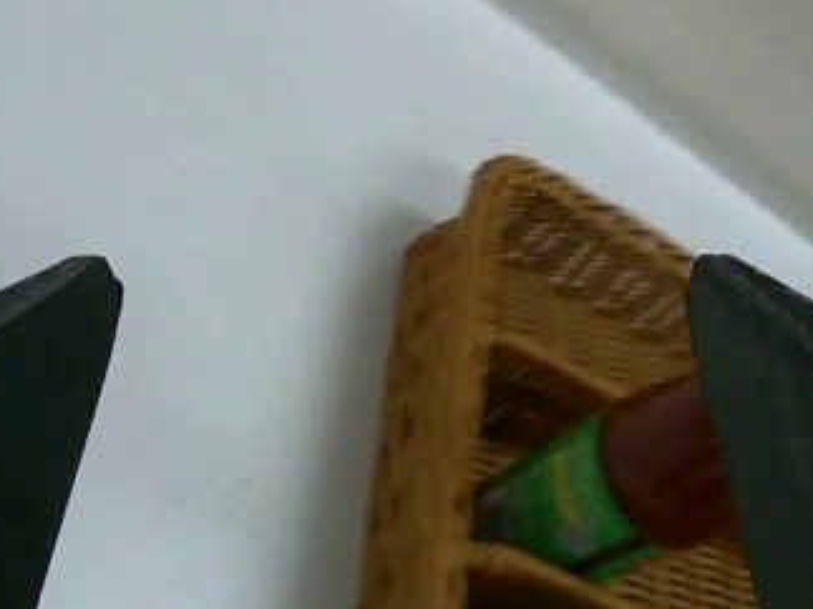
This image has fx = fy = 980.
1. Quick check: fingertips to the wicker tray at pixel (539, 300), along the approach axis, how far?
0.172 m
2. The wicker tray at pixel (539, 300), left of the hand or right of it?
right
